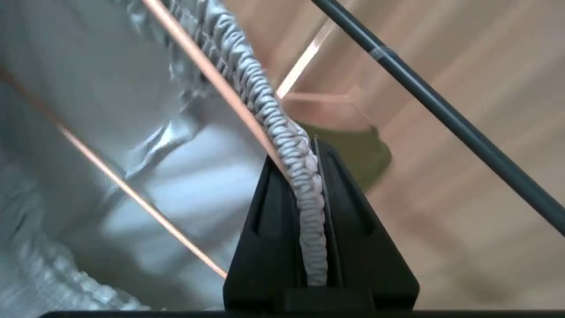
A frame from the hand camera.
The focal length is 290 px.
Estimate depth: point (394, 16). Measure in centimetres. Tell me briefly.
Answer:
The camera sees point (394, 16) at a depth of 59.9 cm.
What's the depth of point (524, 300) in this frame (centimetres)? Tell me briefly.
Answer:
In camera coordinates, point (524, 300) has a depth of 75.6 cm.
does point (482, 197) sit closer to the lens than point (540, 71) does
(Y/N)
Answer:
N
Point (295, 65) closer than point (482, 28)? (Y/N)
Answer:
N
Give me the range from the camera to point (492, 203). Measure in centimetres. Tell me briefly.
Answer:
Looking through the camera, point (492, 203) is about 68.9 cm away.
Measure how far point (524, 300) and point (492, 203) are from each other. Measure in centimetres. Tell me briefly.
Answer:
The direct distance between point (524, 300) and point (492, 203) works out to 30.9 cm.
